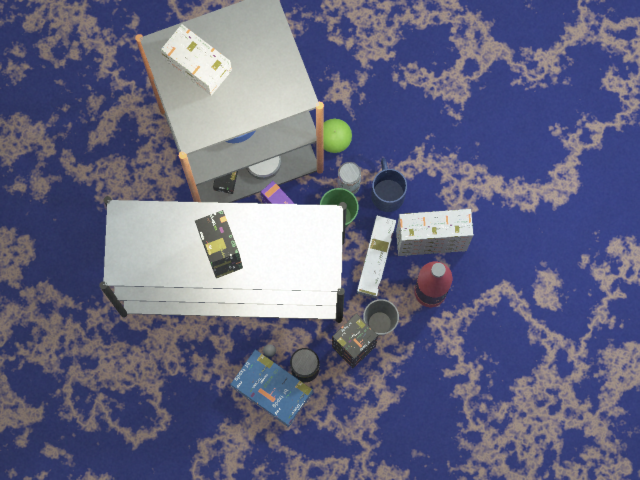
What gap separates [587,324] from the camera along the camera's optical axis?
14.275 feet

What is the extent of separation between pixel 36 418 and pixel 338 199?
86.2cm

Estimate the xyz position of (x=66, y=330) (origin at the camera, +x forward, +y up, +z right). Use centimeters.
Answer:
(435.0, -21.0, -58.9)

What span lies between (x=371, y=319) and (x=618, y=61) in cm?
86.0

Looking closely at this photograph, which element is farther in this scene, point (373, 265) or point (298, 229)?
point (373, 265)

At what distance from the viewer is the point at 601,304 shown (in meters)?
4.360

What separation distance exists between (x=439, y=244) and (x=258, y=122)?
25.60 inches

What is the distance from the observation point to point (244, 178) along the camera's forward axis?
4.401m

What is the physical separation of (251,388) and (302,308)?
0.230m

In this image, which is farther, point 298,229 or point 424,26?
point 424,26

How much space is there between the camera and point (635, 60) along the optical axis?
14.659ft

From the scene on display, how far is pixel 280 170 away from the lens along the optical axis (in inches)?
173.42

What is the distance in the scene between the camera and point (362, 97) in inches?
175.27

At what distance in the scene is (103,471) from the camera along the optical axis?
14.074 ft

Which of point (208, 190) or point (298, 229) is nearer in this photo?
point (298, 229)

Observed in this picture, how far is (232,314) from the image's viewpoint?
434.6 centimetres

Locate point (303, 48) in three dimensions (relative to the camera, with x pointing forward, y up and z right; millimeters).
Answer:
(4474, 458, -39)
